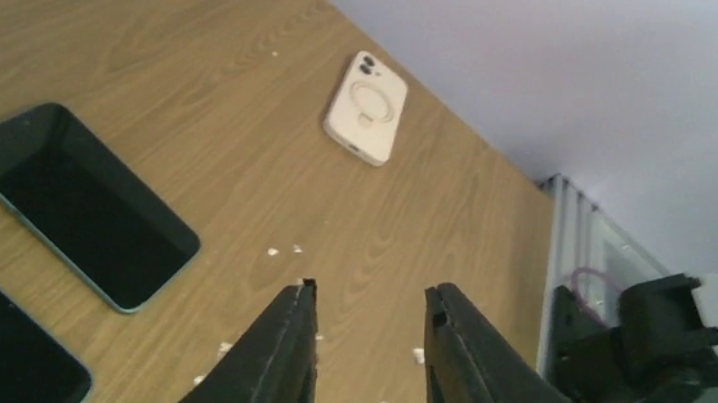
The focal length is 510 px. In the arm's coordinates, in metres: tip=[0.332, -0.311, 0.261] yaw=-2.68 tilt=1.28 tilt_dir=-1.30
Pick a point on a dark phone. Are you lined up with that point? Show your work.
Dark phone: pixel (79, 205)
Going straight down, the gripper lands: below the picture
Error right in the picture ≈ -0.063 m
Error up in the picture ≈ 0.147 m
Picture right, in the arm's axes = (cos(yaw), sin(yaw)) = (cos(-2.68), sin(-2.68)) = (-0.895, -0.445)
Picture up, in the arm's axes = (-sin(yaw), cos(yaw)) = (0.445, -0.895)
Move = error right × picture right + error up × picture up = -0.063 × (-0.895, -0.445) + 0.147 × (0.445, -0.895) = (0.122, -0.104) m
New position = tip + move = (0.332, -0.311) + (0.122, -0.104) = (0.454, -0.415) m
Distance to move = √(0.122² + (-0.104)²) = 0.160 m
Lined up (within 0.02 m)? 0.160 ≥ 0.02, so no
